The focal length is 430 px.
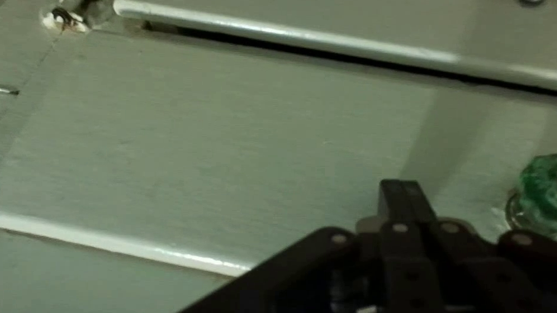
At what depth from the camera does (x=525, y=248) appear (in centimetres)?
11.0

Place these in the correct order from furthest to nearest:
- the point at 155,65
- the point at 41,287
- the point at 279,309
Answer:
the point at 155,65 → the point at 41,287 → the point at 279,309

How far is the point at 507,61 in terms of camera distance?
0.206 m

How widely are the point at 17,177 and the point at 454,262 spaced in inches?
7.08

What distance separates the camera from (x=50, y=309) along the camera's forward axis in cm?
17.9

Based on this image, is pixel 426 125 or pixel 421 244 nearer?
pixel 421 244

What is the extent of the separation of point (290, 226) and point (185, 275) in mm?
49

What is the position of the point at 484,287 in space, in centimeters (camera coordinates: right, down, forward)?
(4.4, 2.8, 9.0)

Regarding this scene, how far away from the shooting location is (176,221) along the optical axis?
180 millimetres

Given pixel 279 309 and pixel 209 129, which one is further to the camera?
pixel 209 129

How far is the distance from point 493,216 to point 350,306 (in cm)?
8.8

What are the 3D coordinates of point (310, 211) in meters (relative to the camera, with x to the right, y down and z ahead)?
(0.013, 0.023, 0.180)

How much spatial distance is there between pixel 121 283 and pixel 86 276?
0.015 meters

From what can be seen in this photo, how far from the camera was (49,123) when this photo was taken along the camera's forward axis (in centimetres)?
21.0

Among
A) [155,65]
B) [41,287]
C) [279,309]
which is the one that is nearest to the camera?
[279,309]

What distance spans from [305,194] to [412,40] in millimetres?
99

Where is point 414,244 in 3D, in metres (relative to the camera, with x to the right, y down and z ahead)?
(0.037, 0.024, 0.115)

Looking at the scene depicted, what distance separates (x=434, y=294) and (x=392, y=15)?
17.5 cm

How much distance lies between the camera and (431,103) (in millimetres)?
207

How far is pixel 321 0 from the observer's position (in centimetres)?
23.4

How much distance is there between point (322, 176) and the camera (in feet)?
0.617

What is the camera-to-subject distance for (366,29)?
0.726 feet

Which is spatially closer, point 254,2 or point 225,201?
point 225,201
